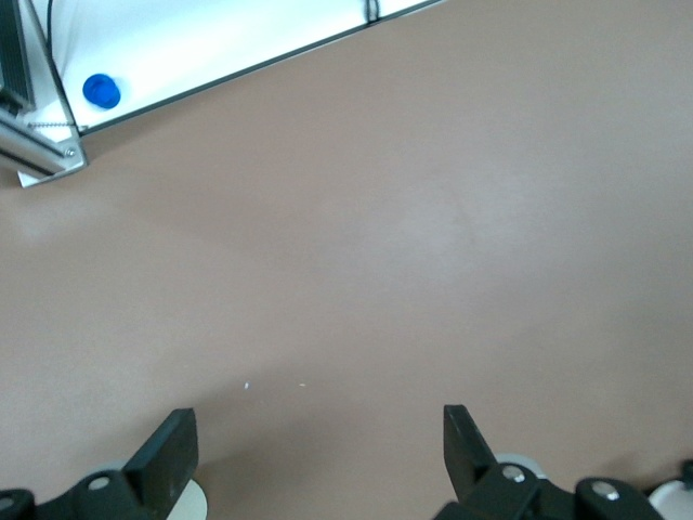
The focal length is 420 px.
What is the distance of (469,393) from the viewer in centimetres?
50.0

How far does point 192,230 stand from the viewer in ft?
1.689

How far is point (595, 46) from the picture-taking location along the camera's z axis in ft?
1.786

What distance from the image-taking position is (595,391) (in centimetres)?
50.2

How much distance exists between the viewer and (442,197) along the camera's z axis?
523 millimetres

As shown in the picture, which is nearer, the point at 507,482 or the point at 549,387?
the point at 507,482

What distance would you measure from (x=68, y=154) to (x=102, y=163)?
1.45 inches

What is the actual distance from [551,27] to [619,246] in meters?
0.299

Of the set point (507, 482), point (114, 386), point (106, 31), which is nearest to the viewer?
point (507, 482)

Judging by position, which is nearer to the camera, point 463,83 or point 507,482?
point 507,482

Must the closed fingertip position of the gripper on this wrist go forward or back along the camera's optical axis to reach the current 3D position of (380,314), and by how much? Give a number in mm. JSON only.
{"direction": "forward", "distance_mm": 344}

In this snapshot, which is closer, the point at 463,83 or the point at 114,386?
the point at 114,386

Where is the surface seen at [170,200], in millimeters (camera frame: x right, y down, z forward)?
(-222, -75, 518)

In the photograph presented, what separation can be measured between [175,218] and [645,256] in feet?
1.924

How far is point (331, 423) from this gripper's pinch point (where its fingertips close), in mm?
356

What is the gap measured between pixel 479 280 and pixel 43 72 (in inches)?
23.10

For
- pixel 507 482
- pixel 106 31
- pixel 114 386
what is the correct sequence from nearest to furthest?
pixel 507 482
pixel 114 386
pixel 106 31

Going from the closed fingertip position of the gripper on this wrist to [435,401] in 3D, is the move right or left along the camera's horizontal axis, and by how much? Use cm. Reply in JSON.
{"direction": "right", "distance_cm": 11.4}

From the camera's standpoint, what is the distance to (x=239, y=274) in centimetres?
51.0

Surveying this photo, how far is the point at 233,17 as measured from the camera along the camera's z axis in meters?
0.538

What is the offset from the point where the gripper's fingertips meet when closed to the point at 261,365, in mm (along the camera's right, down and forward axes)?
(-94, 64, 337)

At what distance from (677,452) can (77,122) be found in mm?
838

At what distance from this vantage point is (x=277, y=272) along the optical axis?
511 millimetres

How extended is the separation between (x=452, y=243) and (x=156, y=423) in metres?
0.415

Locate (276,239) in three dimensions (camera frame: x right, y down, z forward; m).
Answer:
(-0.089, -0.027, 0.515)

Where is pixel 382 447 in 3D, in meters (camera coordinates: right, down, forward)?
(0.040, 0.220, 0.493)

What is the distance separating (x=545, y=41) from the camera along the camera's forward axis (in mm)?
544
